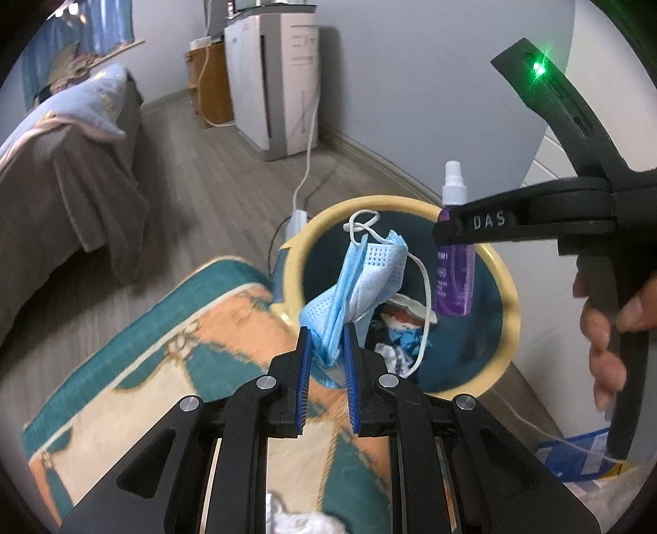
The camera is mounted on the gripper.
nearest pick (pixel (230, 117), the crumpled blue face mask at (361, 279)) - the crumpled blue face mask at (361, 279)
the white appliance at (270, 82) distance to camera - 63.8 cm
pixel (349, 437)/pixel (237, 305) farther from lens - pixel (237, 305)
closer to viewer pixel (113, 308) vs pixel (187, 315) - pixel (187, 315)
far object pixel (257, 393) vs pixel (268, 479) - pixel (268, 479)
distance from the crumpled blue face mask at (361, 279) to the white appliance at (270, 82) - 82.3 cm
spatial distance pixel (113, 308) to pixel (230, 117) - 120.1 cm
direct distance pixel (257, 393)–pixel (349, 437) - 14.9 cm
